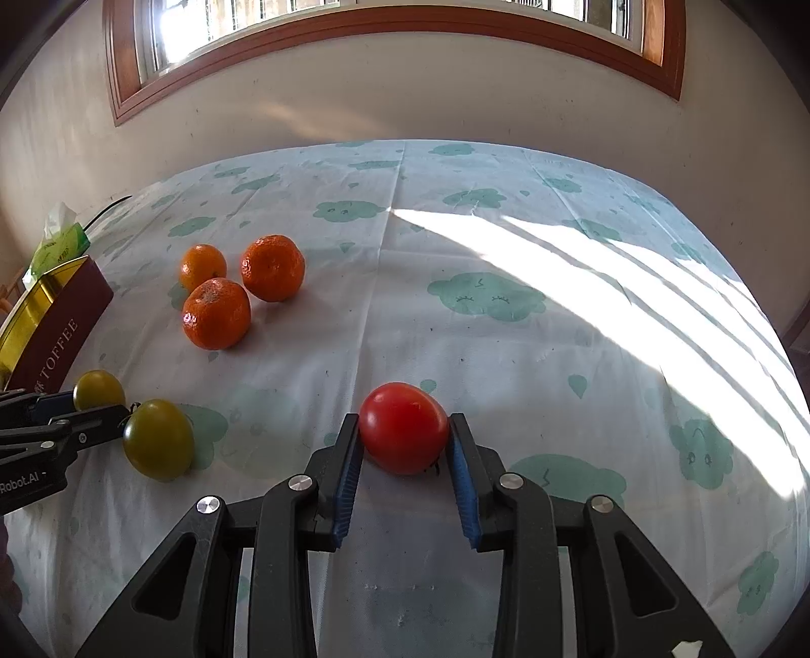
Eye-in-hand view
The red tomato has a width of 3.3 centimetres.
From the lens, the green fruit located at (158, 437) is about 9.5 centimetres away.
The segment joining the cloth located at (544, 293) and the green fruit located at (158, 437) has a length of 22.1 centimetres.
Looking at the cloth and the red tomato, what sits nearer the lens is the red tomato.
